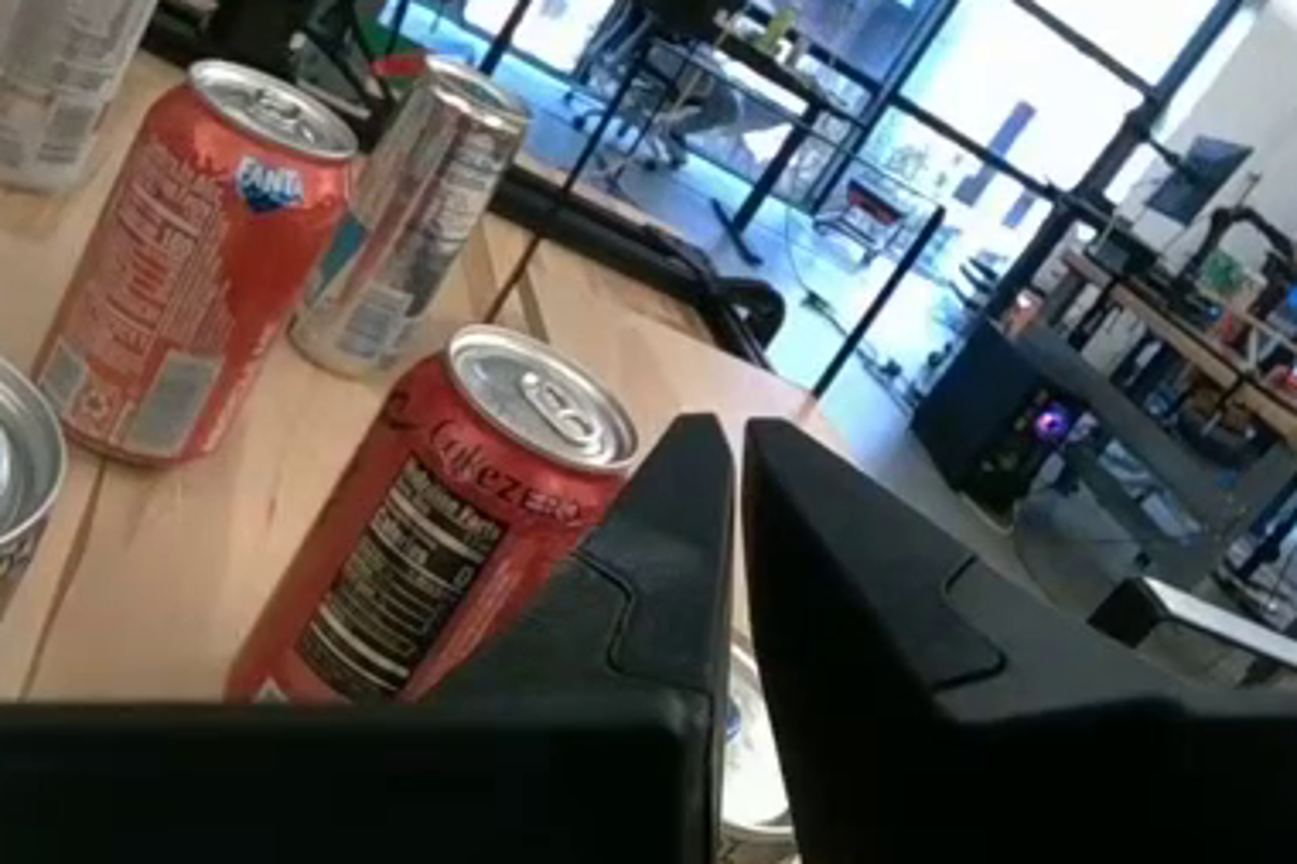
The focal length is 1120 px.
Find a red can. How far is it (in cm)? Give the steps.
Position in the image: (230, 192)
Endpoints: (102, 449), (286, 83)
Apparent span = √((286 - 102)² + (449 - 83)²) = 410 px
Actual span ≈ 12.8 cm
Distance = focal length × actual span / apparent span = 1120 × 12.8 / 410 = 35.0 cm
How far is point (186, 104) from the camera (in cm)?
31.9
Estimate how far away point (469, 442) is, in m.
0.252
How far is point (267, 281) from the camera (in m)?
0.340
